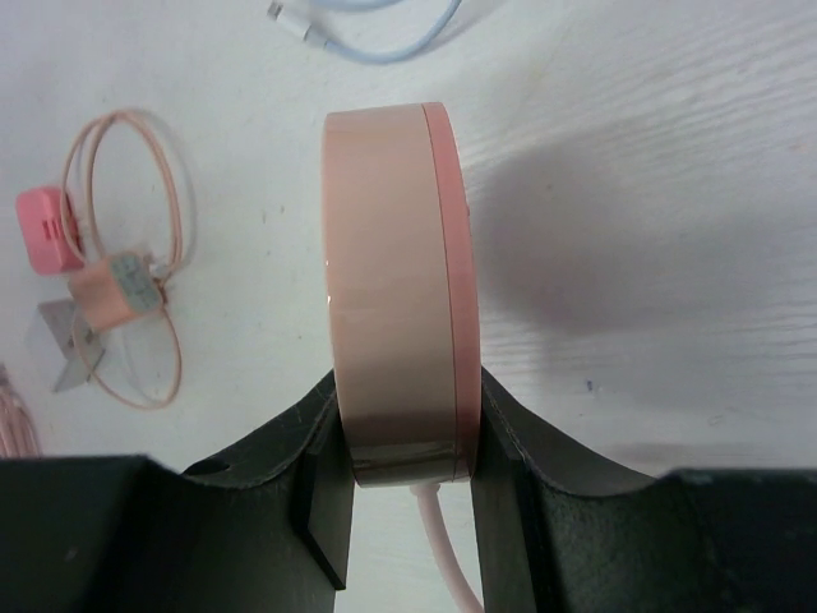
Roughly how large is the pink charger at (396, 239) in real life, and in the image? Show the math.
True size ≈ 8.3 cm
Edges: (385, 108), (418, 482)
Size in pixels = √((418 - 385)² + (482 - 108)²) = 375 px
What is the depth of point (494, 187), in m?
0.196
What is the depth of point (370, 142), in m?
0.100
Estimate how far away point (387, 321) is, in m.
0.092
